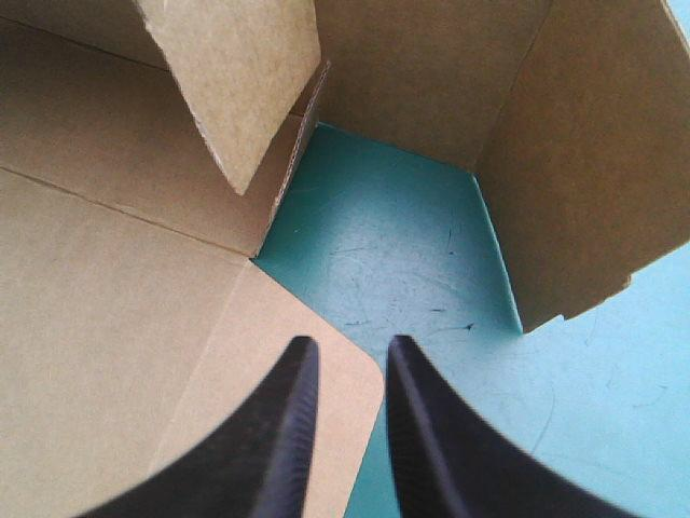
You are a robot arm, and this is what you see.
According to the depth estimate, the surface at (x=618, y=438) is 27.2 cm from the camera.
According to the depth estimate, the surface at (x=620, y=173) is 19.1 cm from the camera.
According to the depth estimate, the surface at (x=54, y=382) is 28.3 cm from the camera.
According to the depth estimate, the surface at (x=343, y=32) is 25.5 cm from the camera.
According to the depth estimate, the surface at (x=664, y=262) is 30.2 cm from the camera.
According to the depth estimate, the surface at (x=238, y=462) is 7.2 cm from the camera.
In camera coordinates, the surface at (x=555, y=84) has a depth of 22.2 cm.
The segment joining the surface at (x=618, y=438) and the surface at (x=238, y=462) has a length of 26.2 cm.
